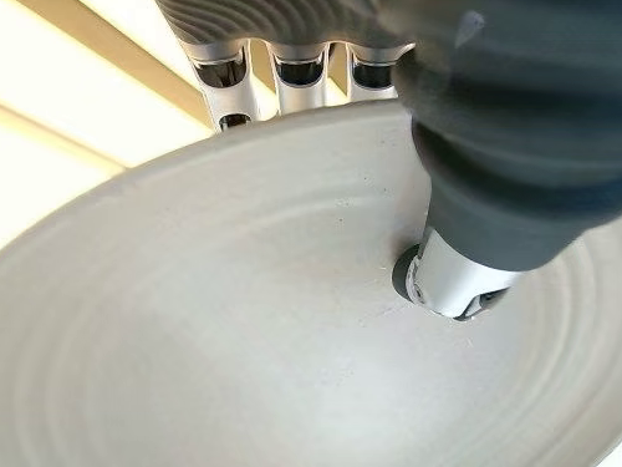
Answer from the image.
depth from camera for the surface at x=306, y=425 approx. 0.156 meters
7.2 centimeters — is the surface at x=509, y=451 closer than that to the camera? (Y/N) N
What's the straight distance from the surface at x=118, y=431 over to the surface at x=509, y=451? approx. 0.165 meters
